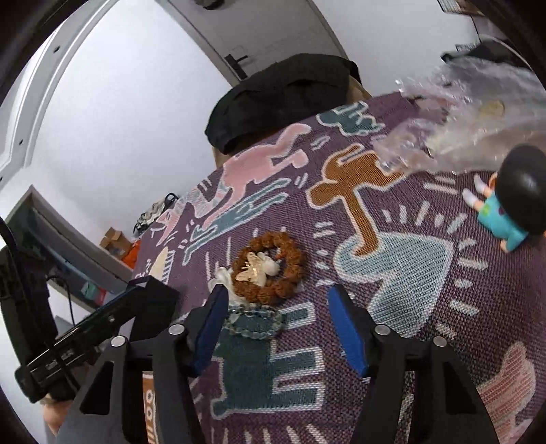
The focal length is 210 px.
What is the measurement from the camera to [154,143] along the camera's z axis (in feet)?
4.775

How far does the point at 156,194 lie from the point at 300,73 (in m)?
1.845

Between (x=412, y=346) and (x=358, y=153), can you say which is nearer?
(x=412, y=346)

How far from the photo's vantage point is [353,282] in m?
0.175

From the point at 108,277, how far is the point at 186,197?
2.847 meters

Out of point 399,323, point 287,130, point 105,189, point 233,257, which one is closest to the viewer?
point 399,323

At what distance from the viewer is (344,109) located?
13.33 inches

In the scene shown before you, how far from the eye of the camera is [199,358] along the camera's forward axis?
2.64 inches

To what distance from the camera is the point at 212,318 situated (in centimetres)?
8.9

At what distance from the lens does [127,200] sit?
1.789 metres

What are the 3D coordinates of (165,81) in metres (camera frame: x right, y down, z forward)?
(-0.842, -1.167, 1.116)

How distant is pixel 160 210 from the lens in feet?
5.652

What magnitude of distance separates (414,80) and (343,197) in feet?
0.690

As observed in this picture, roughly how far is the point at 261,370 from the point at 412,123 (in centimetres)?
33.0

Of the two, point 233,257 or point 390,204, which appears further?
point 233,257

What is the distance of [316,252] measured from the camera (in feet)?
0.709

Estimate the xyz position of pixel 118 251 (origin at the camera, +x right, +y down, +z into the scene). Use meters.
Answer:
(-1.973, 0.208, 2.095)
